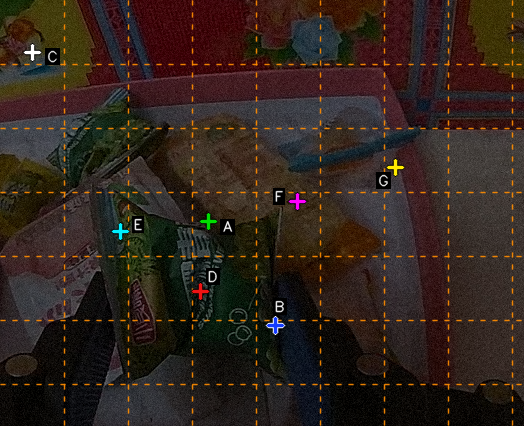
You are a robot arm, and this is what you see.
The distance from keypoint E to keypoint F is 0.07 m.
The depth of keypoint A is 0.16 m.
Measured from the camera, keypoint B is 0.11 m away.
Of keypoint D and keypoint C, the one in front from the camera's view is keypoint D.
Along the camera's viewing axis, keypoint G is 0.18 m out.
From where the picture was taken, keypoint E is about 0.11 m away.
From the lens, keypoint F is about 0.16 m away.
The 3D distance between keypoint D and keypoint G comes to 0.11 m.
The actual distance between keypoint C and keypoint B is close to 0.19 m.
